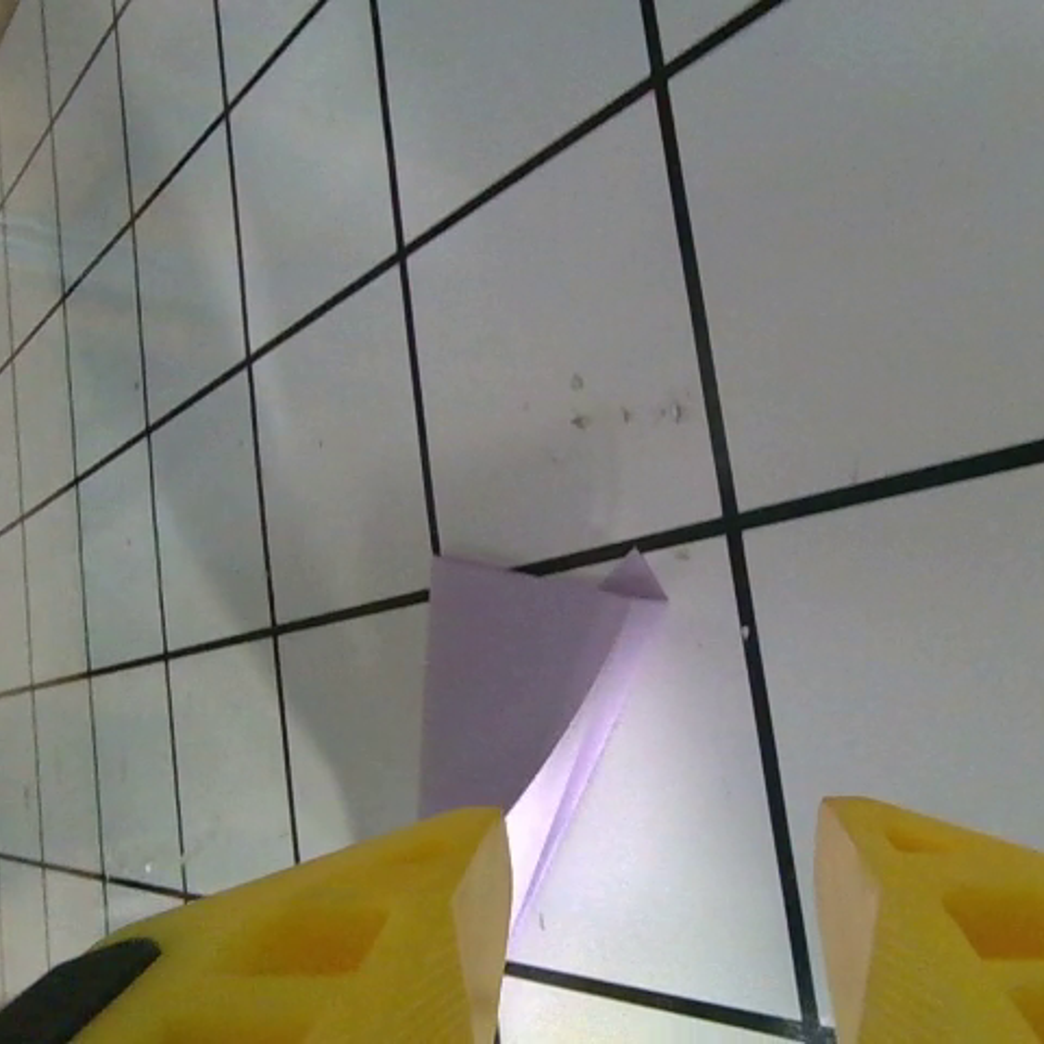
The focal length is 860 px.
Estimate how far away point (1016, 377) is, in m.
0.139
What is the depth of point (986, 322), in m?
0.143
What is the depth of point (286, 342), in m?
0.297
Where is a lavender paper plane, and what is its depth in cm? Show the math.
Position in the image: (531, 657)
Edge pixels: (529, 900), (548, 578)
Size in pixels = √((548 - 529)² + (900 - 578)²) = 323 px
Physical size ≈ 8.2 cm
Distance = focal length × physical size / size in pixels = 860 × 8.2 / 323 = 21.8 cm
